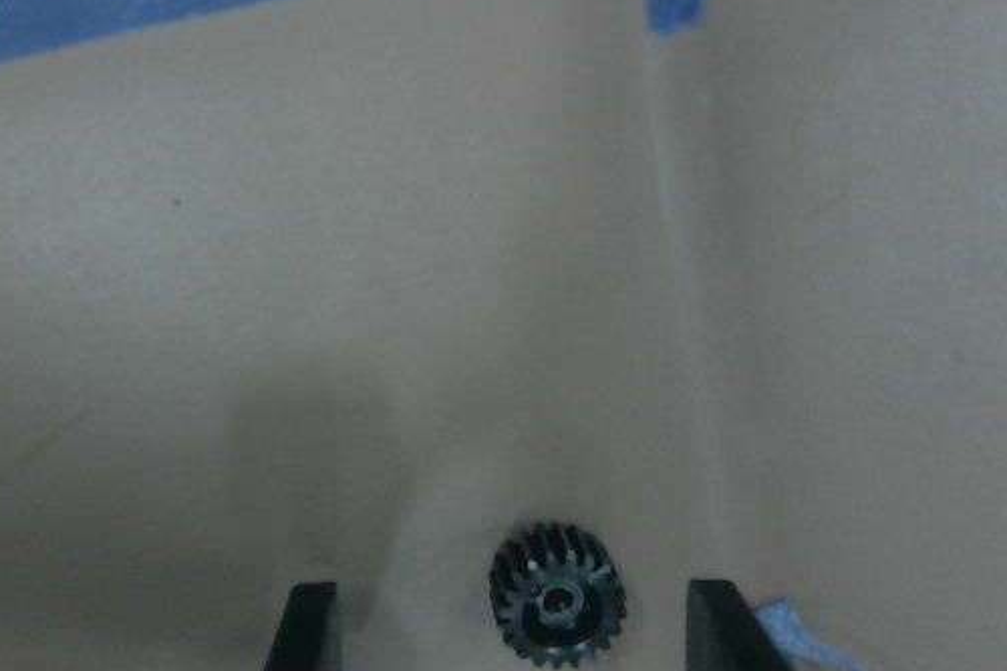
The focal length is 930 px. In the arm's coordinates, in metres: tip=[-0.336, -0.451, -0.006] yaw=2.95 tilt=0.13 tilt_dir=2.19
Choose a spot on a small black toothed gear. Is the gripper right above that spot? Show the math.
Small black toothed gear: at (556, 587)
Where the gripper would land: (510, 628)
Error right in the picture ~ 0.008 m
Error up in the picture ~ 0.009 m
Picture right, in the arm's axes = (cos(yaw), sin(yaw)) = (cos(2.95), sin(2.95)) = (-0.982, 0.190)
Picture up, in the arm's axes = (-sin(yaw), cos(yaw)) = (-0.190, -0.982)
Move = error right * picture right + error up * picture up = 0.008 * (-0.982, 0.190) + 0.009 * (-0.190, -0.982) = (-0.010, -0.007) m
Goal = tip + move = (-0.336, -0.451) + (-0.010, -0.007) = (-0.346, -0.458) m
Length of the move = sqrt((-0.010)**2 + (-0.007)**2) = 0.012 m
Lined up (within 0.02 m)? 0.012 < 0.02, so yes
